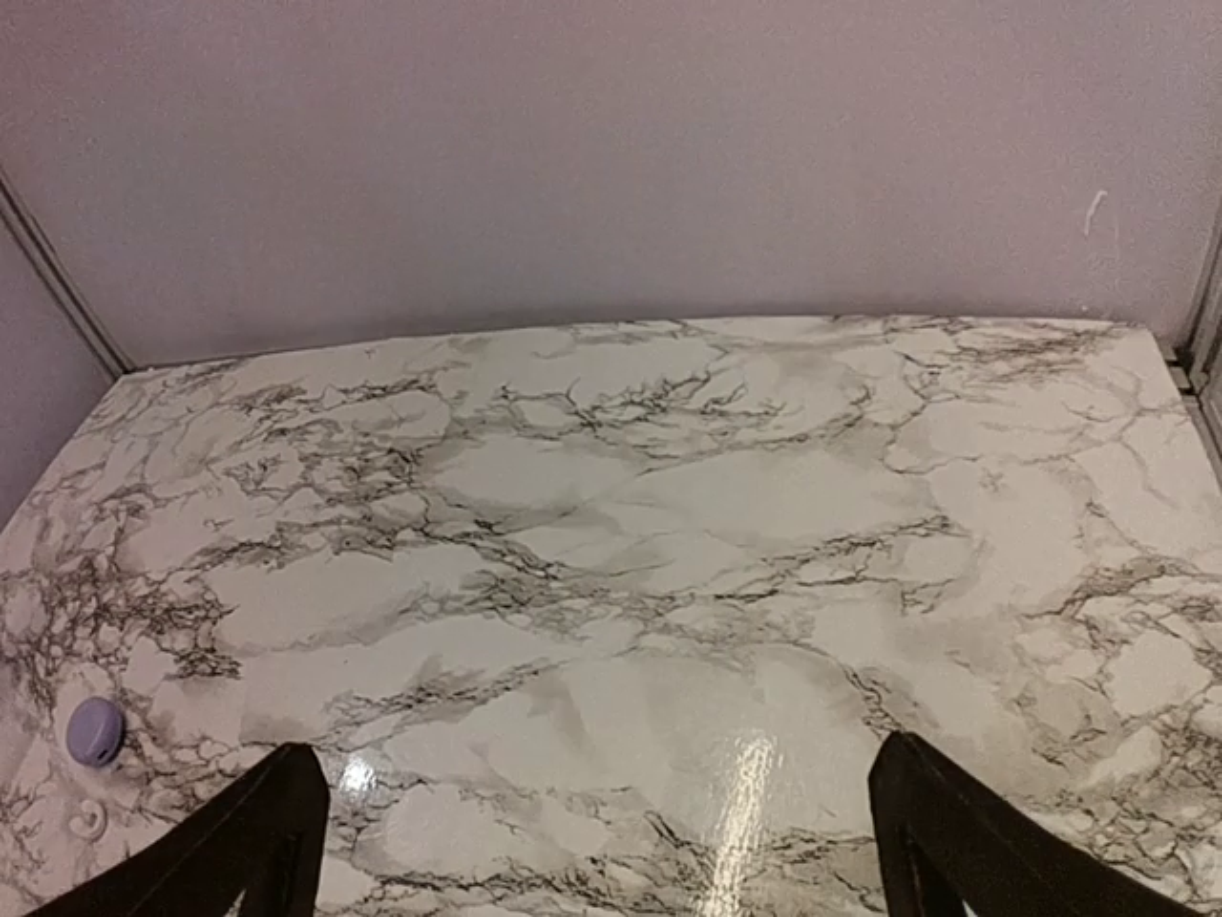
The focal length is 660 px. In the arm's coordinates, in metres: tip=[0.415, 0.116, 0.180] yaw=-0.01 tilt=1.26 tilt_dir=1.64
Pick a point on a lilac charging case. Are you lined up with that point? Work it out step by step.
Lilac charging case: at (96, 725)
Where the gripper would land, going straight down: (709, 901)
Error right in the picture ≈ -0.371 m
Error up in the picture ≈ 0.076 m
Picture right, in the arm's axes = (cos(yaw), sin(yaw)) = (cos(-0.01), sin(-0.01)) = (1.000, -0.010)
Picture up, in the arm's axes = (-sin(yaw), cos(yaw)) = (0.010, 1.000)
Move = error right × picture right + error up × picture up = -0.371 × (1.000, -0.010) + 0.076 × (0.010, 1.000) = (-0.370, 0.080) m
Target = tip + move = (0.415, 0.116) + (-0.370, 0.080) = (0.045, 0.196) m
Length of the move = √((-0.370)² + 0.080²) = 0.379 m
Lined up (within 0.02 m)? 0.379 ≥ 0.02, so no
